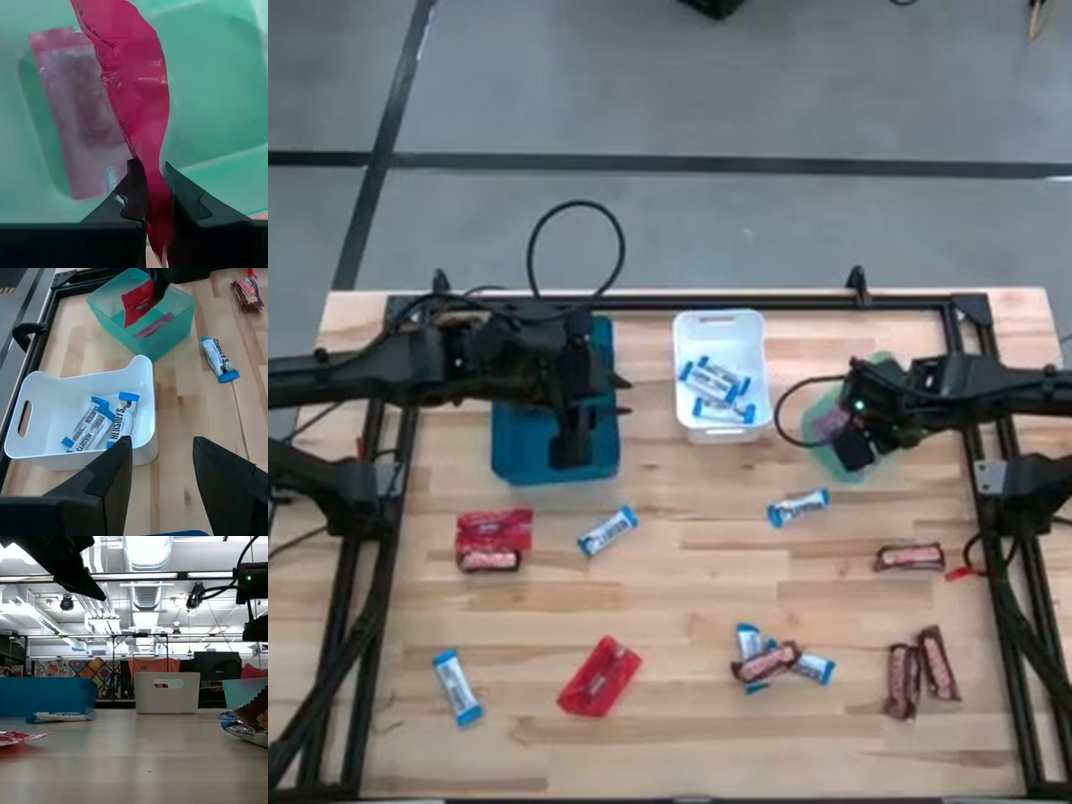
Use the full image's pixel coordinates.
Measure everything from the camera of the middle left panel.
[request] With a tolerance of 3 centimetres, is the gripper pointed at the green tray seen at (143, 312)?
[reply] Nope.
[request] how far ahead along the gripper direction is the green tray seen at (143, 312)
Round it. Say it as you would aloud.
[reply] Thirty-six centimetres.
